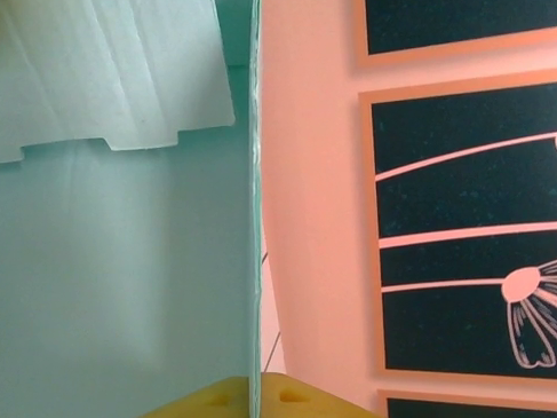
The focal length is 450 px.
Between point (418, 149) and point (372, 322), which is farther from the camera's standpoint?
point (372, 322)

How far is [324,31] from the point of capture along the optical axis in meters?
0.422

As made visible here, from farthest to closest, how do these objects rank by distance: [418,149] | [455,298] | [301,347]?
[301,347] > [455,298] > [418,149]

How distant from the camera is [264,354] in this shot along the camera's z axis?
0.452 metres

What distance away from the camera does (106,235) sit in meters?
0.122

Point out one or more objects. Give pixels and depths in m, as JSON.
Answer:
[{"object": "box", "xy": [84, 297], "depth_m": 0.119}]

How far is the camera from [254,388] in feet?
0.237

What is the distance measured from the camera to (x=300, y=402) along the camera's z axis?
7.6 centimetres

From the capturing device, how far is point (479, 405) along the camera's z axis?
1.722 feet

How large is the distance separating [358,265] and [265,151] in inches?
6.20

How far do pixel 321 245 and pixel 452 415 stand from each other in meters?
0.263

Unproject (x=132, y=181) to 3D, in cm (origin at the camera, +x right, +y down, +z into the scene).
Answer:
(-4.1, -0.8, 12.4)

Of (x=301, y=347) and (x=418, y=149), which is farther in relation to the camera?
(x=301, y=347)

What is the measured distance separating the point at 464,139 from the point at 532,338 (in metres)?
0.226

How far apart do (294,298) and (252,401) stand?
0.456 m

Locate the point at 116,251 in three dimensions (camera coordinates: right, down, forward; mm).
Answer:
(-45, 12, 121)

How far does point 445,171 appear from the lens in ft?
1.455

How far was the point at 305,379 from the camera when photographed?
560 millimetres
